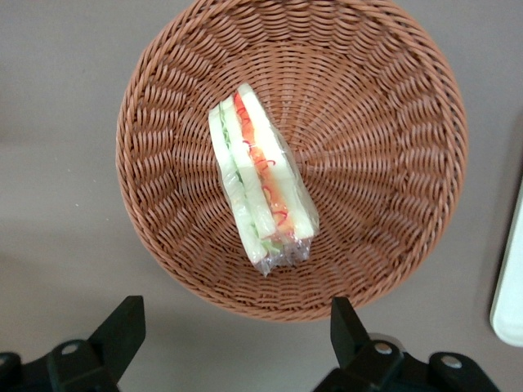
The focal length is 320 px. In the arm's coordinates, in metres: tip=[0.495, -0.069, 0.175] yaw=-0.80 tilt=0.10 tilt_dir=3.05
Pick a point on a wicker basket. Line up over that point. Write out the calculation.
Wicker basket: pixel (347, 75)
Going straight down, the gripper lands at: (249, 266)
Gap right in the picture ≈ 0.079 m
Gap up in the picture ≈ 0.131 m
Picture right, in the arm's axes = (cos(yaw), sin(yaw)) = (cos(-0.80), sin(-0.80)) = (0.697, -0.717)
Picture up, in the arm's axes = (-sin(yaw), cos(yaw)) = (0.717, 0.697)
Move = gap right · picture right + gap up · picture up = 0.079 · (0.697, -0.717) + 0.131 · (0.717, 0.697) = (0.149, 0.035) m
New position = tip + move = (0.495, -0.069) + (0.149, 0.035) = (0.644, -0.034) m
Length of the move = √(0.149² + 0.035²) = 0.153 m
Already lined up (within 0.02 m)? 0.153 ≥ 0.02, so no
